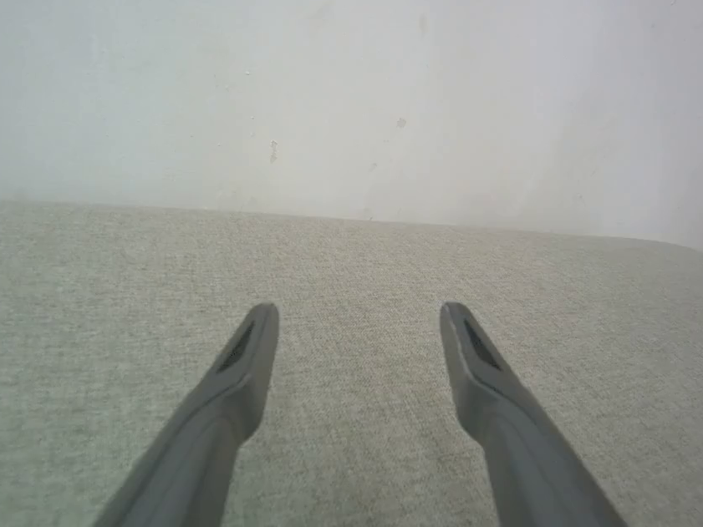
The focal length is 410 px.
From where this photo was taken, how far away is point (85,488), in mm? About 100 mm.
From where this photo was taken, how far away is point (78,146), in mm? About 344 mm.
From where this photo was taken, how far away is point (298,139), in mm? About 393 mm.
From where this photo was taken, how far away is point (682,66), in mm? About 472 mm.
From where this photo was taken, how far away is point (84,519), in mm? About 95 mm.
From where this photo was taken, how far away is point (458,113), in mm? About 426 mm.
